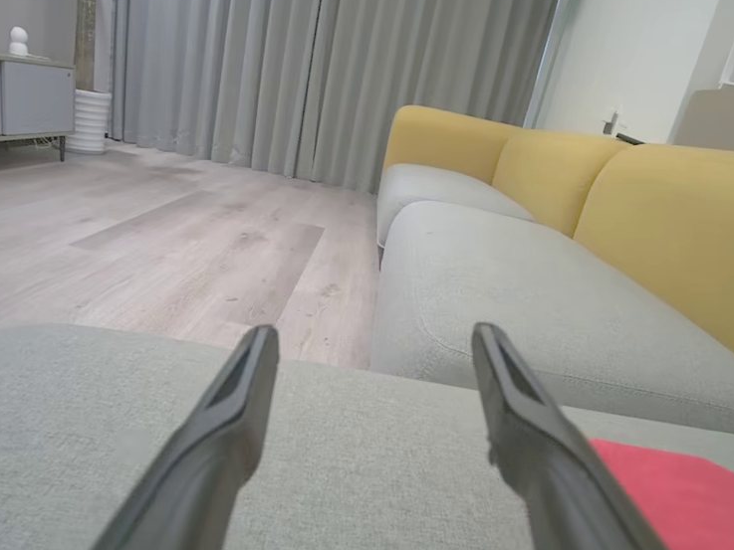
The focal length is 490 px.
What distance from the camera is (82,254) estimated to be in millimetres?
1479

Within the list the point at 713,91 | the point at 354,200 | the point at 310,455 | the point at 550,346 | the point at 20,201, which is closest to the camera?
the point at 310,455

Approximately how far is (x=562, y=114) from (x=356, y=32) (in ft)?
4.990

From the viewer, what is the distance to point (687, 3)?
5.871 ft

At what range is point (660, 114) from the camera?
1.812m

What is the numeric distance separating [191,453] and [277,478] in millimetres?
214

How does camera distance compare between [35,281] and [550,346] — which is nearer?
[550,346]

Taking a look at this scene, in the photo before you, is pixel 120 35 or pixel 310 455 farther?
pixel 120 35

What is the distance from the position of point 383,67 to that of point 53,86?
6.683 feet

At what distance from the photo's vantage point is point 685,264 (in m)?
1.032

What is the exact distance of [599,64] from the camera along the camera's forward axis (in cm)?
247.7

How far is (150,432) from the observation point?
289 mm

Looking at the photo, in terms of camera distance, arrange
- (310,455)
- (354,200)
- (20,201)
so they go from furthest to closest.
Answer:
(354,200), (20,201), (310,455)

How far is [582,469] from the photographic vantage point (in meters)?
0.067

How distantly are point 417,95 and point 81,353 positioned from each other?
11.345ft

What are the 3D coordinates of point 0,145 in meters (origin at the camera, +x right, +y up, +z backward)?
(-1.990, 0.705, -2.635)

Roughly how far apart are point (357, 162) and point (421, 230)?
2.586m

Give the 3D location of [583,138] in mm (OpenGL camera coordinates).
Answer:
(810, 512, -1836)

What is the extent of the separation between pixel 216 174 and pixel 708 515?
127.72 inches

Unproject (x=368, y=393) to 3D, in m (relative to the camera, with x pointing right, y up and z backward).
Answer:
(0.001, -0.096, -0.389)

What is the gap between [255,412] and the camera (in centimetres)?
8.6

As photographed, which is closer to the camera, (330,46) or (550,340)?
(550,340)

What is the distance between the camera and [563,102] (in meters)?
2.862
